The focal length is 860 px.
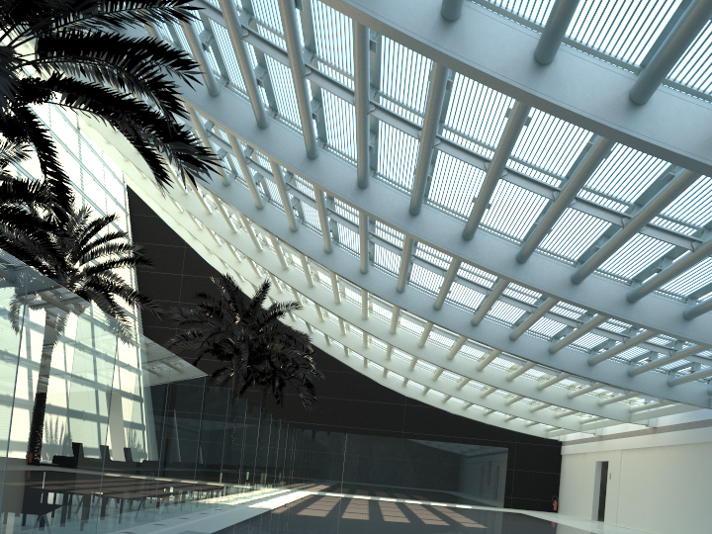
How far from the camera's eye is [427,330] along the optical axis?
23139 mm

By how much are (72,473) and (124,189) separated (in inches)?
1266

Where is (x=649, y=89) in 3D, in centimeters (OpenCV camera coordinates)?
(262, -155, 800)

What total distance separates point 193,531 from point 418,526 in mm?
7599

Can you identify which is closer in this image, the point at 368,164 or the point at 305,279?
the point at 368,164

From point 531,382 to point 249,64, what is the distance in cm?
1604

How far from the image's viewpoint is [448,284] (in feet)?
57.5

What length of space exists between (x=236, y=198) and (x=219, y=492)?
6.91m

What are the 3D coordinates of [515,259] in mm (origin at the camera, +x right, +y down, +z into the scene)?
(2608, -111, 14232)

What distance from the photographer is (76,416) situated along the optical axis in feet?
30.8

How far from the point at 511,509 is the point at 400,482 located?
4.94 m

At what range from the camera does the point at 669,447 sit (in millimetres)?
24213

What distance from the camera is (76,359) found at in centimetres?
932

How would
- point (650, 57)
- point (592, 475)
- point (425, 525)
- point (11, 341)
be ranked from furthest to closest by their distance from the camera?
point (592, 475) > point (425, 525) > point (650, 57) > point (11, 341)

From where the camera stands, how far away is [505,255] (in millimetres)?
14243

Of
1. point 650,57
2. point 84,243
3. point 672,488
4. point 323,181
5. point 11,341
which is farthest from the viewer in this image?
point 672,488

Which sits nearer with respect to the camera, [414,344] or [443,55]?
[443,55]

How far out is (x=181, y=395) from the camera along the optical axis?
47.2ft

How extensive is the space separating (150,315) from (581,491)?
66.9 ft

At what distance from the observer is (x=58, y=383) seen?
883 centimetres

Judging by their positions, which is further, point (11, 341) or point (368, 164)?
point (368, 164)

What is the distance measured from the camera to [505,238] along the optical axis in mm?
14409

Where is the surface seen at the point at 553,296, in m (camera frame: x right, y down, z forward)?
(3.23, 0.48, 14.17)
